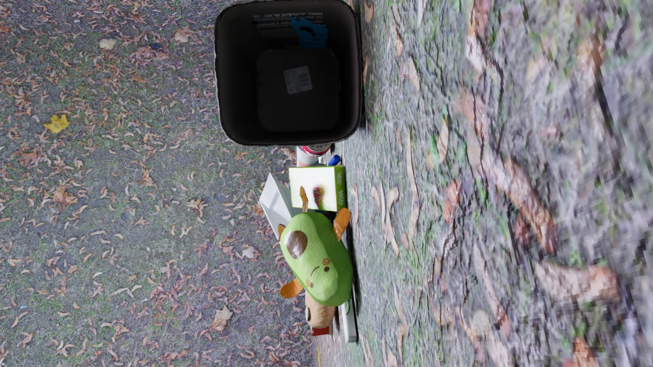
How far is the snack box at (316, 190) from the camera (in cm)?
93.1
